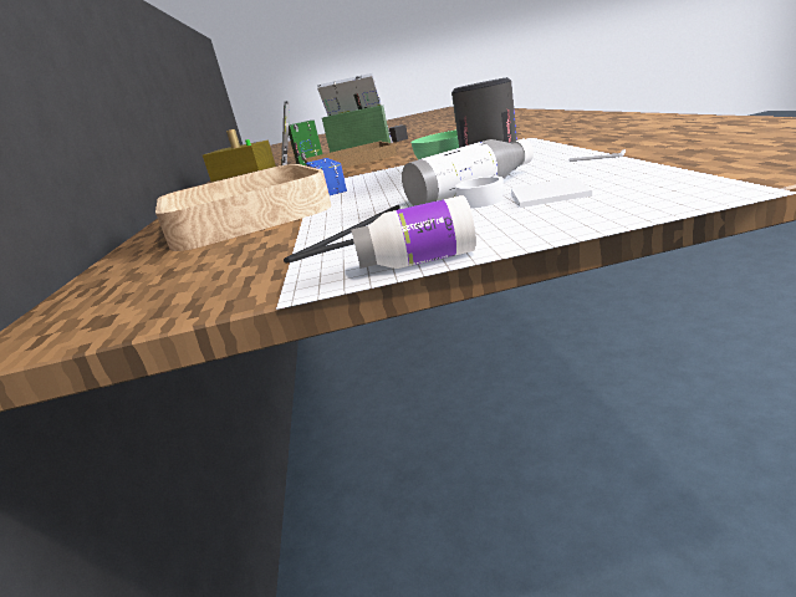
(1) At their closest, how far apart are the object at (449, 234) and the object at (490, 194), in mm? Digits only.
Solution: 106
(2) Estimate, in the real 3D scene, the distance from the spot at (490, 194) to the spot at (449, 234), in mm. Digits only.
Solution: 158
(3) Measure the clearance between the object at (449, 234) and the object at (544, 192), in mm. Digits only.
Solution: 98
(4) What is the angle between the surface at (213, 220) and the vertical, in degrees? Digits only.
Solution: 0
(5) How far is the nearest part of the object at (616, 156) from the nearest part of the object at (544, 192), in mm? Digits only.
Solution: 108
